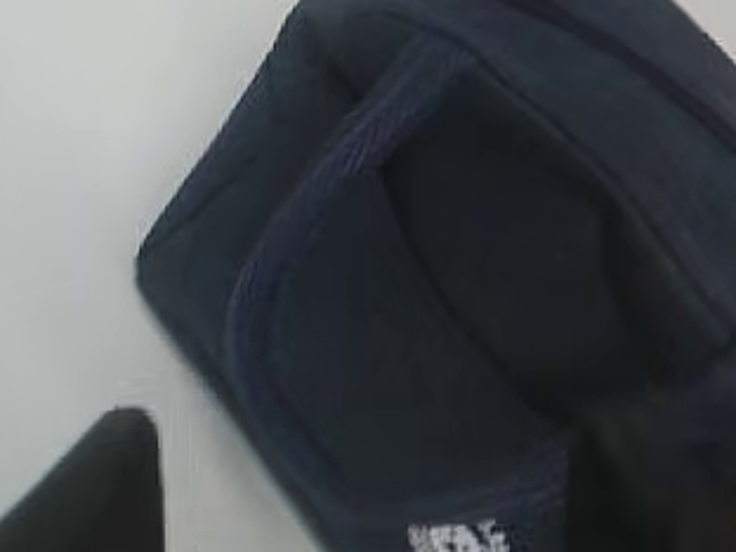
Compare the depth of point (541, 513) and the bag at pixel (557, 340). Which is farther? the bag at pixel (557, 340)
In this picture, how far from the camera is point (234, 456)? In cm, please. around 44 centimeters
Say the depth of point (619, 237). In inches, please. around 12 inches
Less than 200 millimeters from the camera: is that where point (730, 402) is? no
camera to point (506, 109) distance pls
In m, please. around 0.30 meters
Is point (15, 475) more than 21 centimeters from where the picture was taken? yes
